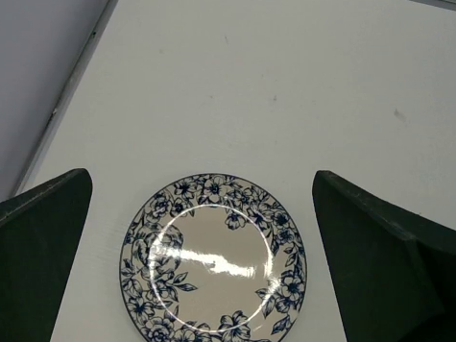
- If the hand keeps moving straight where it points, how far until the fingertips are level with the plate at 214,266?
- approximately 3.1in
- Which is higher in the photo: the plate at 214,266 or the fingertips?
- the fingertips
